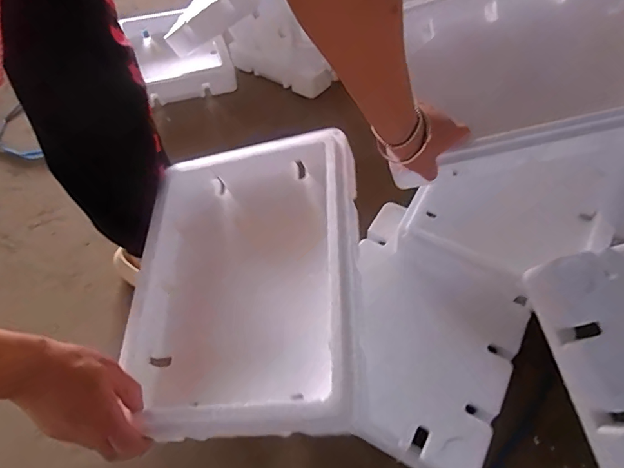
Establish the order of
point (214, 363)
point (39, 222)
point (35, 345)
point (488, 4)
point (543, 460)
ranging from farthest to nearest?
point (39, 222) > point (488, 4) > point (543, 460) > point (214, 363) > point (35, 345)

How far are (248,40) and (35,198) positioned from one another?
548 mm

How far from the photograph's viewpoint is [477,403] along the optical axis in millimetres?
541

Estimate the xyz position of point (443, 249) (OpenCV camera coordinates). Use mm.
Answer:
(182, 22, 609)

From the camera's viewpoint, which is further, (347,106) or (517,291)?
(347,106)

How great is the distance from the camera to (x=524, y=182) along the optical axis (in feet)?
2.27

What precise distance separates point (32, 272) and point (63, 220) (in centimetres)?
11.1

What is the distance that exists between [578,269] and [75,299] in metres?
0.72

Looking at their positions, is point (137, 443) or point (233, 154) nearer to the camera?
point (137, 443)

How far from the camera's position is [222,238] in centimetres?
57.8

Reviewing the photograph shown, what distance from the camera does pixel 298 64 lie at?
0.95m

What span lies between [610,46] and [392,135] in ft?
1.17

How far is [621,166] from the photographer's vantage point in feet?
2.00

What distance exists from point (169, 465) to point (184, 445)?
0.03m

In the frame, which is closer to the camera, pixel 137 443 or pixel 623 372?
pixel 137 443

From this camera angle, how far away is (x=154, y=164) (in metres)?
0.56

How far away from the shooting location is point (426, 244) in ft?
2.03

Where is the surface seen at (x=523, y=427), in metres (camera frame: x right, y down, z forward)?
(0.275, 0.251, 0.569)

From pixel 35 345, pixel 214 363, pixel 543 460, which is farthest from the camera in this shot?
pixel 543 460

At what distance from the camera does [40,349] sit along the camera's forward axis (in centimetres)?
38.9

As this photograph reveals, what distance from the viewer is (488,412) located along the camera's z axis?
0.53 metres

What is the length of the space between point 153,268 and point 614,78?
0.64 meters

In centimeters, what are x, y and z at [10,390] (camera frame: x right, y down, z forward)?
(-25.9, 13.5, 37.7)
